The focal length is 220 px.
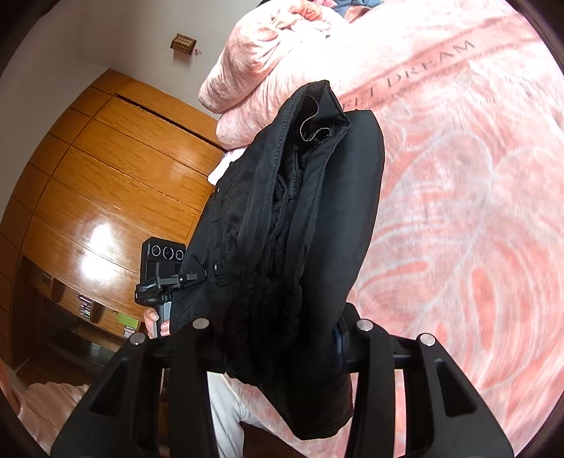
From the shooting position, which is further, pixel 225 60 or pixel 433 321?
pixel 225 60

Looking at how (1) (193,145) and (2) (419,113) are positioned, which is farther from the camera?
(1) (193,145)

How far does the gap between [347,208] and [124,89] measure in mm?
2790

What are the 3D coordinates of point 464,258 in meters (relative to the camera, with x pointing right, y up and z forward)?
(0.141, -0.020, 0.126)

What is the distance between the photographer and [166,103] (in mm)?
1833

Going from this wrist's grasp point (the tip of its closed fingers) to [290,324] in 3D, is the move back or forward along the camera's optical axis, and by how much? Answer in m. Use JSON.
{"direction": "back", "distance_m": 0.041}

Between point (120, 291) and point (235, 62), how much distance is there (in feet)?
5.909

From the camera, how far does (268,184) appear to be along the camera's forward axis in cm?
9.8

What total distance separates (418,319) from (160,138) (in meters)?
2.350

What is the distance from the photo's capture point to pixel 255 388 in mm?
246

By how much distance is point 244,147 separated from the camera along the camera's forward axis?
0.860 m

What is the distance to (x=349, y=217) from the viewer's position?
0.333 ft

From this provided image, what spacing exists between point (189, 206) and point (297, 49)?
5.554 feet

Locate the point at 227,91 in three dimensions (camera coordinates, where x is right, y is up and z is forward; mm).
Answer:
(-201, 497, 632)

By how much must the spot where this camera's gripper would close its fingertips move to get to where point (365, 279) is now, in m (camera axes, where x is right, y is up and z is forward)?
(0.080, -0.011, 0.075)

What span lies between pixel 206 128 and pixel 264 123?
5.904 feet

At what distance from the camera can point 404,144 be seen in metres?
0.222

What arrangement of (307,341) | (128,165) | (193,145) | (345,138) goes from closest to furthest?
(307,341), (345,138), (128,165), (193,145)

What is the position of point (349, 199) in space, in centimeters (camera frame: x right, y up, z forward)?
(3.2, 1.6, 10.4)

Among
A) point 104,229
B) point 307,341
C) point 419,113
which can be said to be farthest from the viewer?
point 104,229

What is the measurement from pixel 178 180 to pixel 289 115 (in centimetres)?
205.4

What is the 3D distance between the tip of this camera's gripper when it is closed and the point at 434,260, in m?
0.127

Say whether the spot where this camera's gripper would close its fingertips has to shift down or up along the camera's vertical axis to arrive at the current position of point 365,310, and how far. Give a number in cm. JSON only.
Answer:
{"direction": "down", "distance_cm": 3.9}

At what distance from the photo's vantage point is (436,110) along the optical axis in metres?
0.190

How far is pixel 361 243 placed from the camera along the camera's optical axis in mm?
102

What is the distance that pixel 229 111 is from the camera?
2.463 ft

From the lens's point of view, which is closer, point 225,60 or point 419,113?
point 419,113
